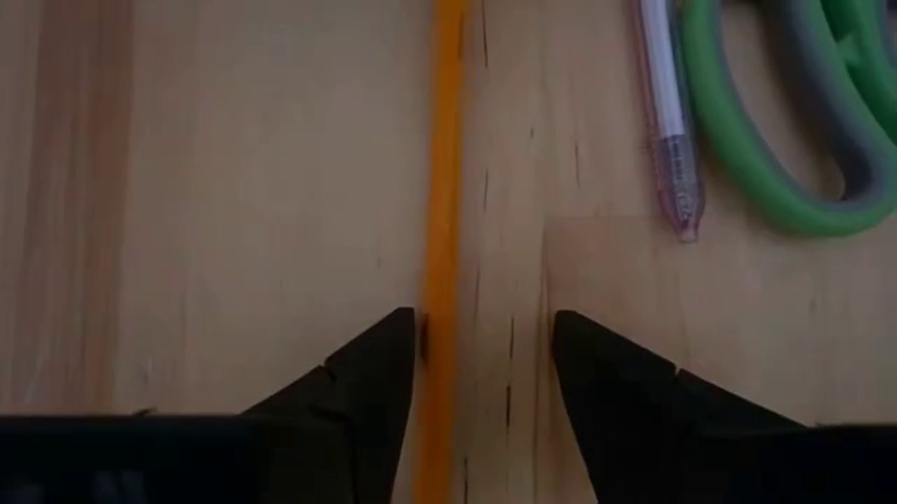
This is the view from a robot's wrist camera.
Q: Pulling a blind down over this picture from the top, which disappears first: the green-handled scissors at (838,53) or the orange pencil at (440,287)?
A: The green-handled scissors.
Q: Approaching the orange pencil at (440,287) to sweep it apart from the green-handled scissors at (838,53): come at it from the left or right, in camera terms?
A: Right.
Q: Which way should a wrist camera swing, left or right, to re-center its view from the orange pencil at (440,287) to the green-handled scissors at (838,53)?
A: Right.
